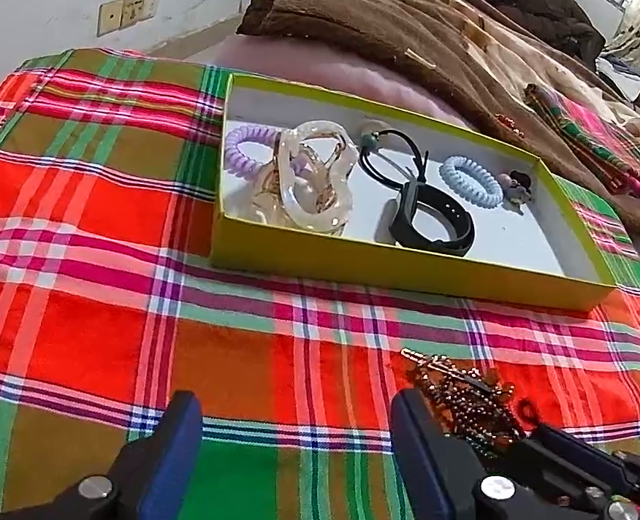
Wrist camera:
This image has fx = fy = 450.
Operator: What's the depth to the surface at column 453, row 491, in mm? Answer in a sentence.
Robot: The distance from the camera to the surface at column 453, row 491 is 75 mm.
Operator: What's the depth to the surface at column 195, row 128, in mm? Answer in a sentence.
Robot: The distance from the camera to the surface at column 195, row 128 is 283 mm.
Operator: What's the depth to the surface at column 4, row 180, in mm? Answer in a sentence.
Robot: The distance from the camera to the surface at column 4, row 180 is 197 mm.
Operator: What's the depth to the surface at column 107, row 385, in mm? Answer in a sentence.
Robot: The distance from the camera to the surface at column 107, row 385 is 153 mm.
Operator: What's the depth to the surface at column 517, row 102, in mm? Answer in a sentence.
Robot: The distance from the camera to the surface at column 517, row 102 is 708 mm.
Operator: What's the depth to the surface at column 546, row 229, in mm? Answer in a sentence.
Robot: The distance from the camera to the surface at column 546, row 229 is 346 mm.
